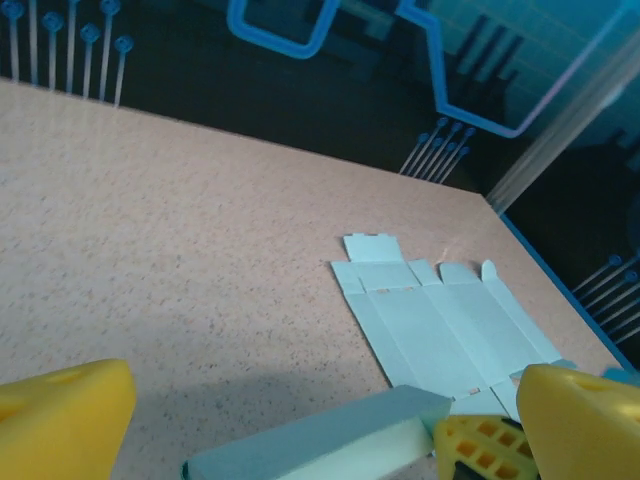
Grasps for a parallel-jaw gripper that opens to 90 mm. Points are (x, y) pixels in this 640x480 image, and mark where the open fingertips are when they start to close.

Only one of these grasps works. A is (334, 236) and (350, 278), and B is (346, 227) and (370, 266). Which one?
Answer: B

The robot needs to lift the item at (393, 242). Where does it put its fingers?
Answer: [[367, 229], [393, 265]]

